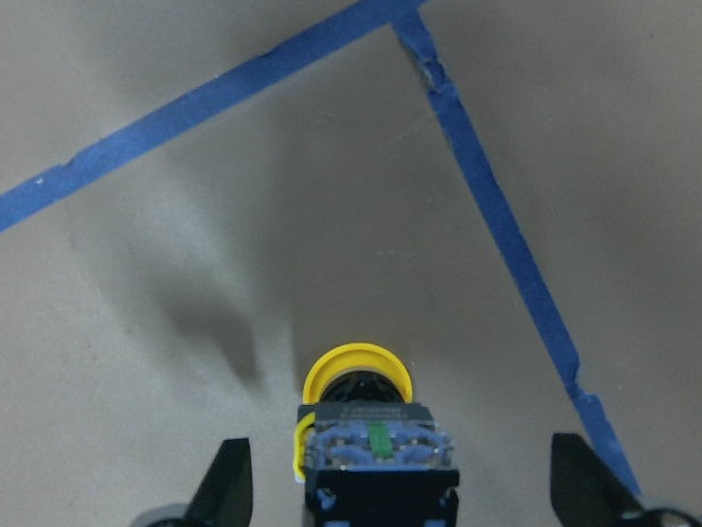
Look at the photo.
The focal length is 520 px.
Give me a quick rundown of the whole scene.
A wrist camera looks down at a plain grey surface with two strips of blue tape meeting at a corner near the top. A small part with a yellow ring, a dark body and a bluish see-through section sits at the bottom center. Dark gripper fingers show on either side of it, and soft shadows fall across the surface.
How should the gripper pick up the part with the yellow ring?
Center the jaws on either side of its dark body and close gently, so the clear section isn't cracked.
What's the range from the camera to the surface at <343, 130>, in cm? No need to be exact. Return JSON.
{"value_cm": 18}
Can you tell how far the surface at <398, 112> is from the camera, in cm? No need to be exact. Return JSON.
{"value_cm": 18}
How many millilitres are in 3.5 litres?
3500 mL
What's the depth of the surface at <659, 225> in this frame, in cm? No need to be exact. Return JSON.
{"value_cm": 19}
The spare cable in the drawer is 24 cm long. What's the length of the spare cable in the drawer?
24 cm
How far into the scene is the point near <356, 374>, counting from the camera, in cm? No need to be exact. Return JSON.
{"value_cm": 17}
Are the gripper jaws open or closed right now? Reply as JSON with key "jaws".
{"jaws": "open"}
